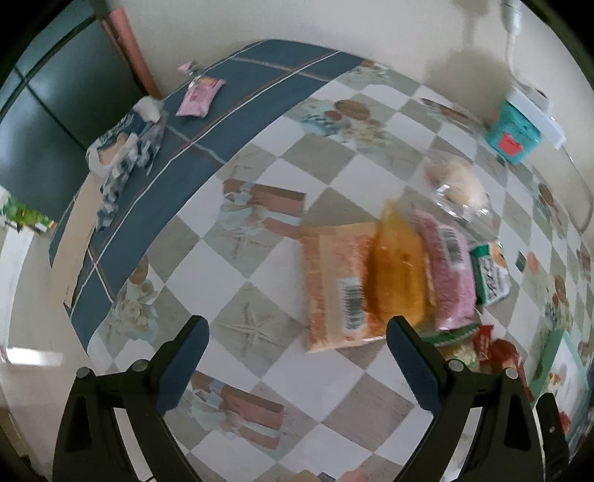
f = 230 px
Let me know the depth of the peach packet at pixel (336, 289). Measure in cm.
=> 15.6 cm
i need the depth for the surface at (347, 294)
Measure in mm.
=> 153 mm
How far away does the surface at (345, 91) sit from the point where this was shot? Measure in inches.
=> 10.6 in
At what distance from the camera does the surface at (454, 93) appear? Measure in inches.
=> 10.0 in
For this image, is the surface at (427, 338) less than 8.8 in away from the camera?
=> Yes
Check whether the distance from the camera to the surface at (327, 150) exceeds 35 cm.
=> No
